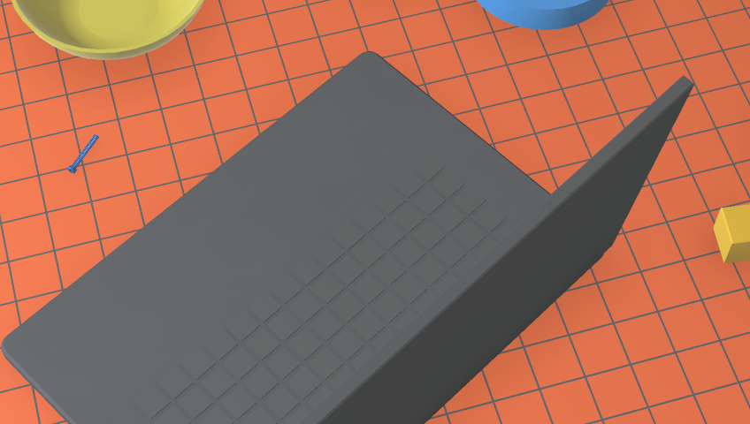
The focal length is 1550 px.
Prompt: distance camera the bolt located at (x=82, y=155)
(in cm) Roughly is fine.
Response: Somewhere near 107 cm.

Prompt: Next, the distance between the bolt located at (x=82, y=155) and the spot at (x=184, y=235). (in cm) Roughly is fine.
Response: They're about 10 cm apart.

Prompt: Depth of the laptop located at (x=332, y=268) from the viewer, in cm? Roughly is fine.
Response: Somewhere near 101 cm.

Prompt: please estimate depth for the spot at (x=433, y=106)
(in cm) Roughly is fine.
Response: Roughly 108 cm.

Prompt: How far is the spot at (x=373, y=214) from me, looking through this camera, in cm? Roughly is fine.
Response: Around 104 cm.

